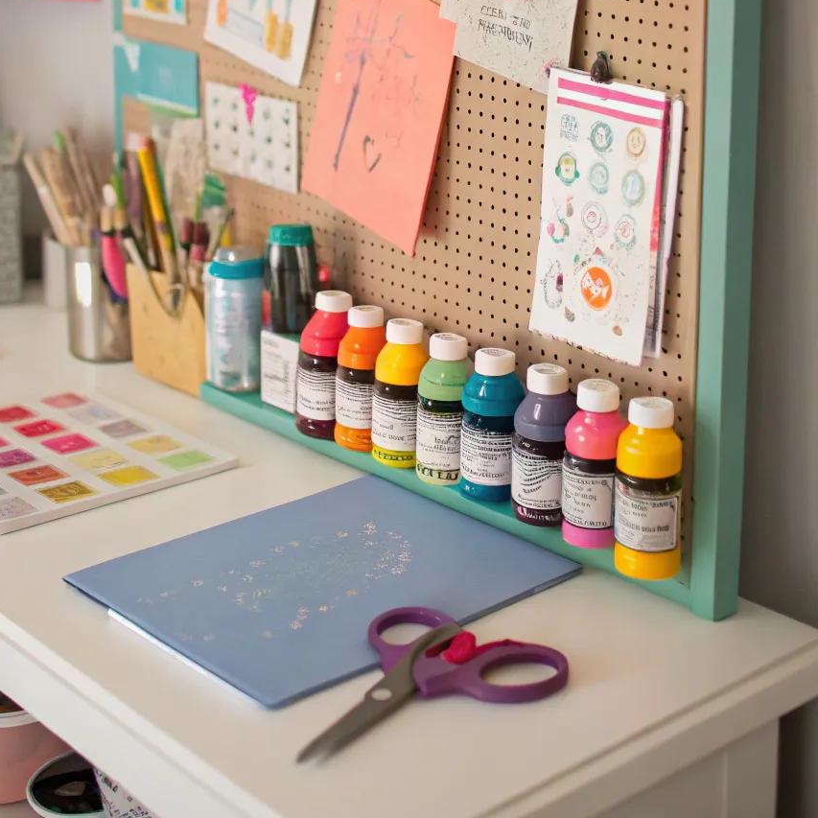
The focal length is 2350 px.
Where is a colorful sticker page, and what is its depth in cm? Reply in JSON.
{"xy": [39, 457], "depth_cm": 159.7}
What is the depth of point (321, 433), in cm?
159.2
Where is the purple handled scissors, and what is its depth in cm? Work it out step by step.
Position in the image: (438, 674)
Opposite edges: (300, 754), (556, 650)
Span in pixels = √((556 - 300)² + (754 - 650)²) = 276 px
Real span ≈ 15.4 cm
Distance from the camera = focal length · real span / span in pixels = 2350 · 15.4 / 276 = 131.1 cm
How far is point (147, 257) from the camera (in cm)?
178.5
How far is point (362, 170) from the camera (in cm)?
162.0
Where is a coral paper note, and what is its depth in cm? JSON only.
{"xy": [380, 105], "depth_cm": 159.6}
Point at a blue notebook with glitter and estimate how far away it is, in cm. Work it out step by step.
Position in the image: (314, 586)
Opposite edges: (75, 586), (570, 559)
Span in pixels = √((570 - 75)² + (586 - 559)²) = 496 px
Real span ≈ 29.8 cm
Distance from the camera = focal length · real span / span in pixels = 2350 · 29.8 / 496 = 141.2 cm
